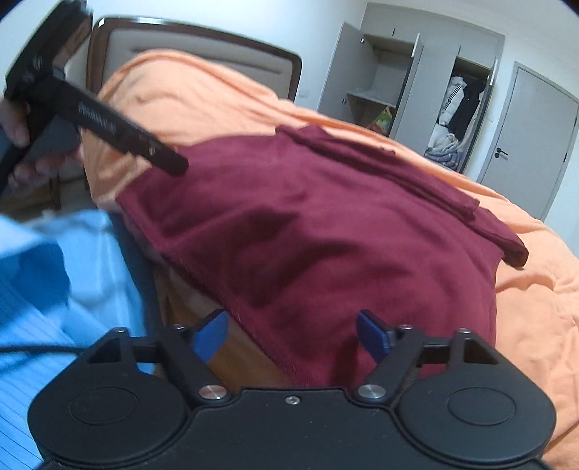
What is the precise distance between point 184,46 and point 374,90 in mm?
2811

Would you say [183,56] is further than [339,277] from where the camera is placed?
Yes

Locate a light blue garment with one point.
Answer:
[39,275]

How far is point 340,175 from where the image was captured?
307 millimetres

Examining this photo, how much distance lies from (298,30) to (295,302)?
282.1cm

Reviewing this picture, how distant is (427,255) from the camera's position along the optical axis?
19.9 centimetres

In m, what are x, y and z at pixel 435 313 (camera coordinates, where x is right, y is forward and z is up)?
(0.098, 0.163, -0.044)

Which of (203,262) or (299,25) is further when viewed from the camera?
(299,25)

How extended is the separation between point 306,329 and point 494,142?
9.812 feet

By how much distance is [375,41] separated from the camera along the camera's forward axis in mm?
2541

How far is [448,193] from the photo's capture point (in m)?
0.34

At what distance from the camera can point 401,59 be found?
2723 millimetres

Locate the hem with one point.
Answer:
(253, 325)

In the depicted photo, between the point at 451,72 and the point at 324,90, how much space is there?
1492 millimetres

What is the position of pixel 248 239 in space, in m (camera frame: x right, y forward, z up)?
(-0.034, 0.206, 0.008)

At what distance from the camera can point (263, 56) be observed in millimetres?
1747

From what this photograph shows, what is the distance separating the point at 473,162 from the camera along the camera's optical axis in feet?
7.35

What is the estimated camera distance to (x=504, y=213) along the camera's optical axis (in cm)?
53.2

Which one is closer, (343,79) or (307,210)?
(307,210)
